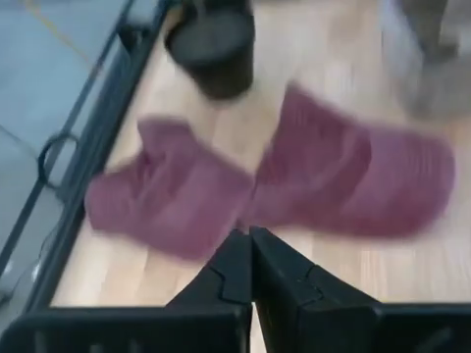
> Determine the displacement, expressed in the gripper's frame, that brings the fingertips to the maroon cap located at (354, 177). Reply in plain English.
Move 125 millimeters to the right, 49 millimeters down and 197 millimeters forward.
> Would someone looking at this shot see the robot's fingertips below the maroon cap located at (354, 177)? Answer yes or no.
Yes.
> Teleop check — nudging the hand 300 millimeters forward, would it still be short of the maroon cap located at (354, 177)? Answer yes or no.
No.
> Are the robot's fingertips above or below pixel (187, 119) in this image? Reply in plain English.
In the image, the robot's fingertips are below pixel (187, 119).
